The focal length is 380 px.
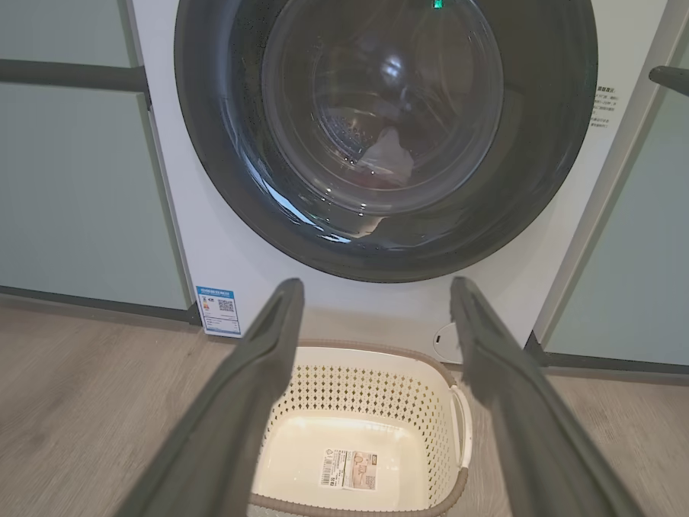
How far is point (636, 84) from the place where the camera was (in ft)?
1.274

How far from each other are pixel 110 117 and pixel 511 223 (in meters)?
0.560

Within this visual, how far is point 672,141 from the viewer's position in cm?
41.3

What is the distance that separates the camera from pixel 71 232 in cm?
67.3

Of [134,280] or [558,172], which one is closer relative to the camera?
[558,172]

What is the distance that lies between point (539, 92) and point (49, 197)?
738 mm

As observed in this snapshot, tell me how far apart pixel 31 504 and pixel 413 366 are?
0.566m

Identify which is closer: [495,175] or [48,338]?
[495,175]

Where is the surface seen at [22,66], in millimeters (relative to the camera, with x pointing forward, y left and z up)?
(513, 427, 255)

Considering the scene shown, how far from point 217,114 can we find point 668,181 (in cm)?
59.5

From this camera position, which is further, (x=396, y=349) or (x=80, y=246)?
(x=80, y=246)

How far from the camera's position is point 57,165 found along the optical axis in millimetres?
596

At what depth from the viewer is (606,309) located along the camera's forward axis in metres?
0.577

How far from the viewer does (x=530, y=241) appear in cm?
52.1

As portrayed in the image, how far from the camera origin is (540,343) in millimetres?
677

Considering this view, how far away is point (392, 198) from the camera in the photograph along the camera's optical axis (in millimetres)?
526

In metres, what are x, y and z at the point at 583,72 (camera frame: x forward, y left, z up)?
(0.364, -0.257, 0.201)

